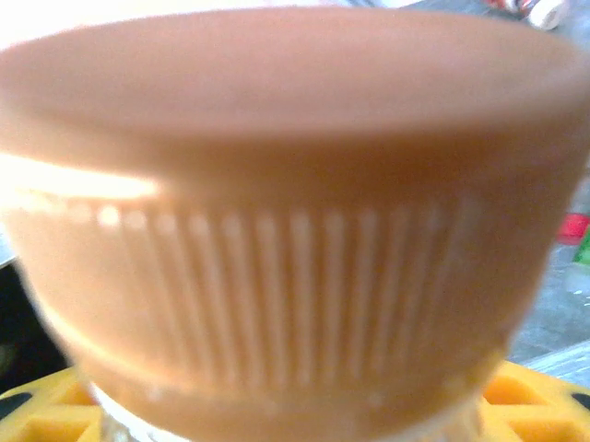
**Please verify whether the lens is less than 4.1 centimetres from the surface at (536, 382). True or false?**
False.

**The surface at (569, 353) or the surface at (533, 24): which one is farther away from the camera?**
The surface at (533, 24).

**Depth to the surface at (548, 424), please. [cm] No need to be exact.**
6 centimetres.

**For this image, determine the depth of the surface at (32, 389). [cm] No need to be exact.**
6 centimetres.

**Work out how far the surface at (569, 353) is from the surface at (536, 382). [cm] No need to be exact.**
29 centimetres.

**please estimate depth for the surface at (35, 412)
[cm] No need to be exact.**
6 centimetres.

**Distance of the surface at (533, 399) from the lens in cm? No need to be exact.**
6 centimetres.

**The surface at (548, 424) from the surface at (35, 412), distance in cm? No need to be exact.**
8 centimetres.

